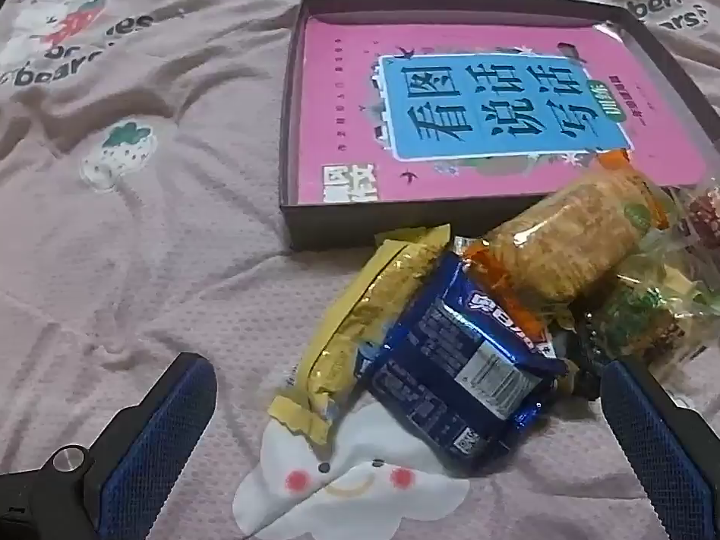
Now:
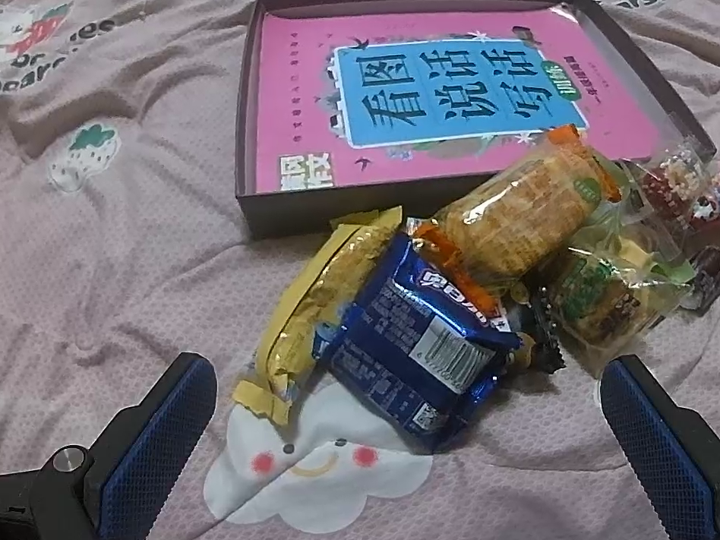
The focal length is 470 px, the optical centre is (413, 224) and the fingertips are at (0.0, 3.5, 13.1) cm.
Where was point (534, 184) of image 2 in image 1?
[586, 209]
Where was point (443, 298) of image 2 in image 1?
[491, 321]
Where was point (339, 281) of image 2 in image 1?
[385, 299]
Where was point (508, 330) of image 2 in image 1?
[553, 356]
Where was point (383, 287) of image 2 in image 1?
[430, 308]
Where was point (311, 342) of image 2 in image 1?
[353, 361]
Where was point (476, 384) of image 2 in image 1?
[520, 410]
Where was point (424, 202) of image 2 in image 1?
[472, 221]
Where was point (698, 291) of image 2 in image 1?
out of view
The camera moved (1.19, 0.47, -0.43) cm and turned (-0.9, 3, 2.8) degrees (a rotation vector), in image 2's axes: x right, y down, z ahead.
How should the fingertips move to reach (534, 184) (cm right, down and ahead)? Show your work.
In image 1: (586, 209)
Lens distortion: too large to triangulate
Estimated depth: about 20.9 cm
Right of the camera = (x - centre x) * depth / focal length = (534 - 413) * 20.9 / 470 = 5.4 cm
Down from the camera = (y - centre y) * depth / focal length = (184 - 224) * 20.9 / 470 = -1.8 cm
From the fingertips = (right, down, depth) - fingertips = (5.4, -1.8, 20.9) - (0.0, 3.5, 13.1) = (5.4, -5.3, 7.8) cm
Would the fingertips close on that exact spot? no
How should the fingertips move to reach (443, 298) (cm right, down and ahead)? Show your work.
In image 1: (491, 321)
Lens distortion: too large to triangulate
Estimated depth: about 18.9 cm
Right of the camera = (x - centre x) * depth / focal length = (443 - 413) * 18.9 / 470 = 1.2 cm
Down from the camera = (y - centre y) * depth / focal length = (298 - 224) * 18.9 / 470 = 3.0 cm
From the fingertips = (right, down, depth) - fingertips = (1.2, 3.0, 18.9) - (0.0, 3.5, 13.1) = (1.2, -0.5, 5.8) cm
Would the fingertips close on that exact spot? no
